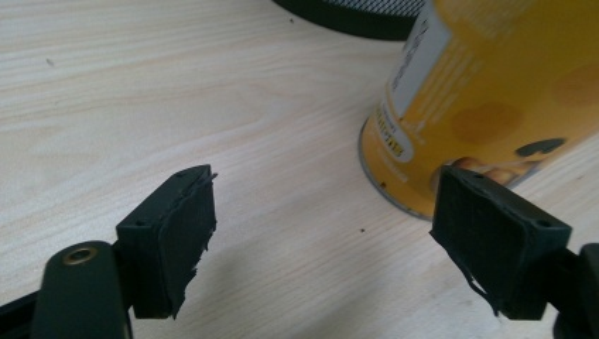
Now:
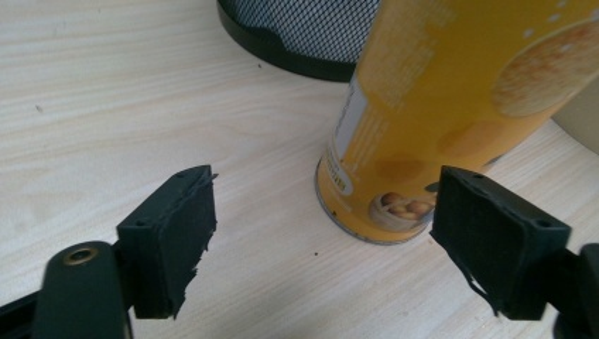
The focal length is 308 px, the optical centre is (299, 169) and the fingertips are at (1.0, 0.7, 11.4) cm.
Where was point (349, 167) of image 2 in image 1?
[412, 126]
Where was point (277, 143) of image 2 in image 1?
[314, 105]
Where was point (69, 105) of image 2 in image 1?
[83, 59]
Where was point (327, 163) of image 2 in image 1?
[378, 124]
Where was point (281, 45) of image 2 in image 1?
out of view
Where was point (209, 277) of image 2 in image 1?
[241, 253]
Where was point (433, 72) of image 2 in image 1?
out of view
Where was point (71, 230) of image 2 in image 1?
[86, 196]
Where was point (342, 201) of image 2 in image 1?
[396, 169]
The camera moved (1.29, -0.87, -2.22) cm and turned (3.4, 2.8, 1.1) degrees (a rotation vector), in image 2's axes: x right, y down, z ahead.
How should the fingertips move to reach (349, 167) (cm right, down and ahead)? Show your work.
In image 1: (412, 126)
Lens distortion: small
Corrected for the turn = (412, 126) rotated by (-3.4, -2.8, -1.1) degrees = (394, 143)
Disparity in x = 394 - 349 = 45 px
Pixels from centre = 394 - 299 = 95 px
Depth = (focal length · move right - pixels from centre · move ahead) / disparity = (308 · 1.29 - 95 · (-2.22)) / 45 = (397.32 - (-210.9)) / 45 = 608.22 / 45 = 13.5 cm
Right of the camera = (x - centre x) · depth / focal length = (349 - 299) · 13.5 / 308 = 2.2 cm
Down from the camera = (y - centre y) · depth / focal length = (167 - 169) · 13.5 / 308 = -0.1 cm
From the fingertips = (right, down, depth) - fingertips = (2.2, -0.1, 13.5) - (1.0, 0.7, 11.4) = (1.2, -0.8, 2.1) cm
If I closed now, would that point be between the fingertips? no
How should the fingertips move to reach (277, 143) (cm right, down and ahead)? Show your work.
In image 1: (314, 105)
Lens distortion: small
Corrected for the turn = (314, 105) rotated by (-3.4, -2.8, -1.1) degrees = (298, 124)
Disparity in x = 298 - 277 = 21 px
Pixels from centre = 298 - 299 = -1 px
Depth = (focal length · move right - pixels from centre · move ahead) / disparity = (308 · 1.29 - (-1) · (-2.22)) / 21 = (397.32 - 2.22) / 21 = 395.1 / 21 = 18.8 cm
Right of the camera = (x - centre x) · depth / focal length = (277 - 299) · 18.8 / 308 = -1.3 cm
Down from the camera = (y - centre y) · depth / focal length = (143 - 169) · 18.8 / 308 = -1.6 cm
From the fingertips = (right, down, depth) - fingertips = (-1.3, -1.6, 18.8) - (1.0, 0.7, 11.4) = (-2.3, -2.3, 7.4) cm
If I closed now, would that point be between the fingertips? no
